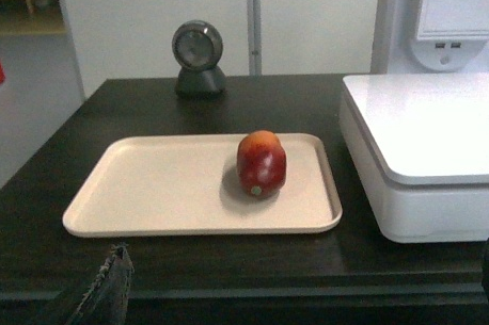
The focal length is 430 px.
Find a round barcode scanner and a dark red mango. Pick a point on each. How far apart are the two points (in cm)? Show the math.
Round barcode scanner: at (199, 58), depth ≈ 78.8 cm
Dark red mango: at (263, 162), depth ≈ 48.7 cm
Difference across the image ≈ 22.8 cm
Depth difference = 78.8 - 48.7 = 30.1 cm
Distance = sqrt(difference across the image^2 + depth difference^2) = sqrt(22.8^2 + 30.1^2) = 37.8 cm
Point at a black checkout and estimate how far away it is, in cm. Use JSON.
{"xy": [235, 271], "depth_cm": 41.1}
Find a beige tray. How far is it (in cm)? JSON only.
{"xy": [160, 184], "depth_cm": 54.2}
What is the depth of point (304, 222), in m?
0.468
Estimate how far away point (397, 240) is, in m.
0.412
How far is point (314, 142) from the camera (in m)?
0.614
